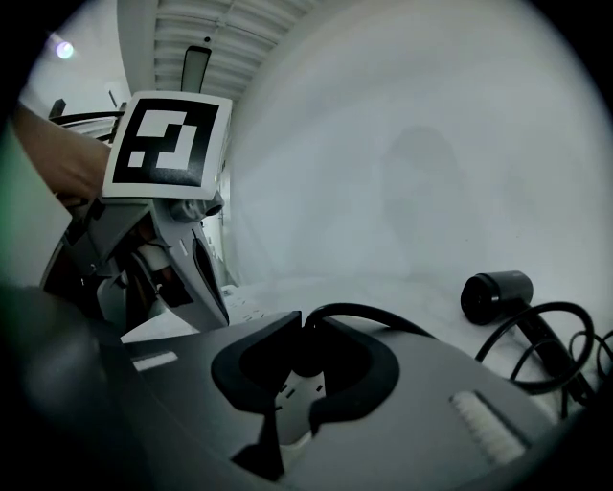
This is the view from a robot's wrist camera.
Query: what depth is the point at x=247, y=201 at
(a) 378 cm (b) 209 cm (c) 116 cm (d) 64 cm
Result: c
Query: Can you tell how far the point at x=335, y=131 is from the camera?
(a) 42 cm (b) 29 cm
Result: a
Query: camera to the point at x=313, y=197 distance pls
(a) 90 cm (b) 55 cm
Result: b
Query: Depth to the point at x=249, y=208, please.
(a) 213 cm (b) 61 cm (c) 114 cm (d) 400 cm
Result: c
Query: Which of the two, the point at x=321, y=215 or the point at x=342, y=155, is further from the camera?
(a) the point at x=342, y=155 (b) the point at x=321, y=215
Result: b
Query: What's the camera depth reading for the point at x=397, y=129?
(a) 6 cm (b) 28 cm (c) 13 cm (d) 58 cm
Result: b
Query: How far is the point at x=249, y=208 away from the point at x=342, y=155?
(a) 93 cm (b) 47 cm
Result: a
